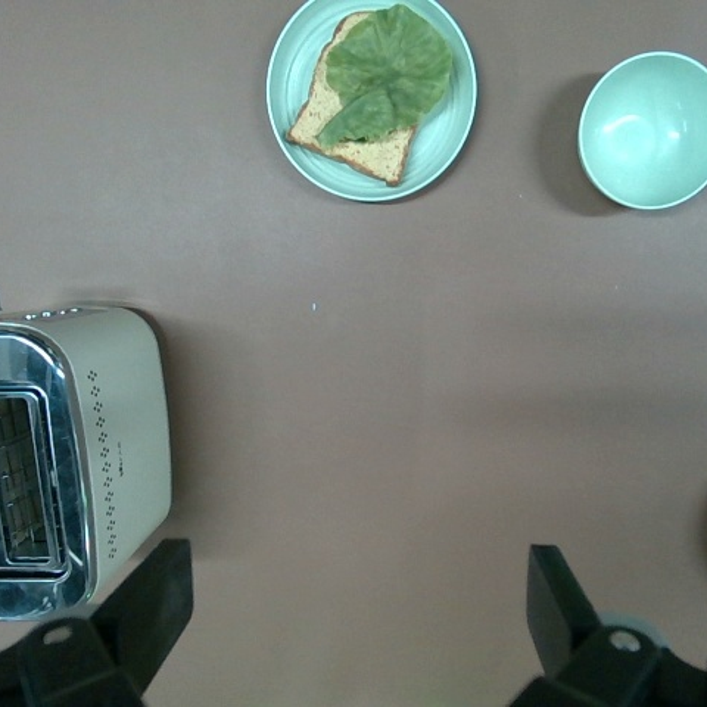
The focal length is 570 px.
the toaster left-right offset relative to the gripper = Left: 25.0 cm
Vertical end effector aim correction toward the toaster (wrist cam) = Up
fingertip plane to the toaster = 27.2 cm
